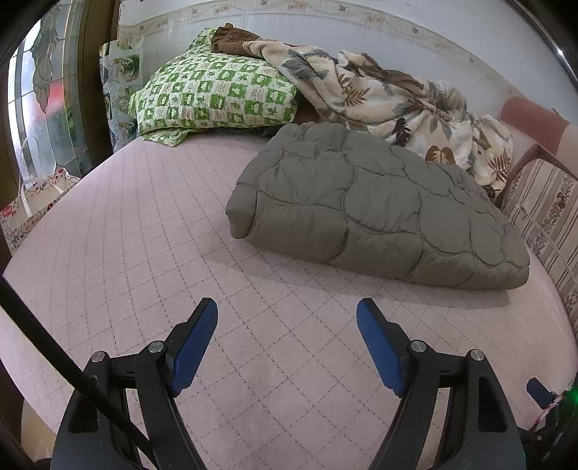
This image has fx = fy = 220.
**Find the green checked pillow and give the pixel.**
(x=216, y=97)

**What's the depth of the folded grey quilted comforter at (x=379, y=210) in this frame? Report lengths in millimeters. Roughly is fine. Just the number.**
228

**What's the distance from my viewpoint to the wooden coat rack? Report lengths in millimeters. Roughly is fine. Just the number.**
no wooden coat rack in view

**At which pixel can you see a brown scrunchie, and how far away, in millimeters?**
brown scrunchie not visible

**Where in the image can you see the crumpled leaf-print blanket?**
(x=390, y=97)

